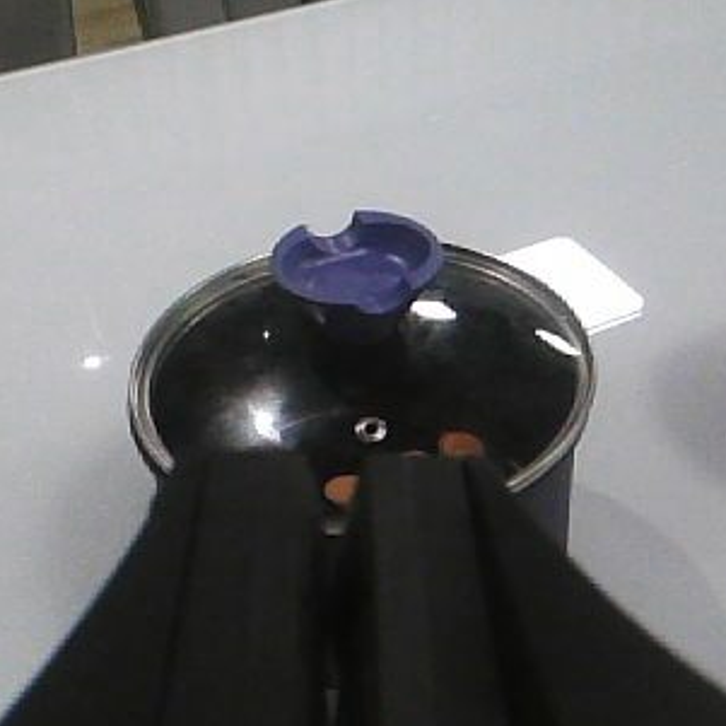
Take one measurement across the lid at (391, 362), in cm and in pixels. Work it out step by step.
True size ≈ 17.0 cm
Edge pixels: (139, 351), (592, 372)
Apparent size = √((592 - 139)² + (372 - 351)²) = 453 px
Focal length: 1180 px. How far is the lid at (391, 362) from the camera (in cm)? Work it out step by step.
Depth = focal length · true size / apparent size = 1180 · 17.0 / 453 = 44.3 cm
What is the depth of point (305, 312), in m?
0.409
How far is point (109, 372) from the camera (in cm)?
58.7
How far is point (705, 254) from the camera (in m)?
0.636
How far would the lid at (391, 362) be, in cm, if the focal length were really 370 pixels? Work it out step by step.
Depth = focal length · true size / apparent size = 370 · 17.0 / 453 = 13.9 cm
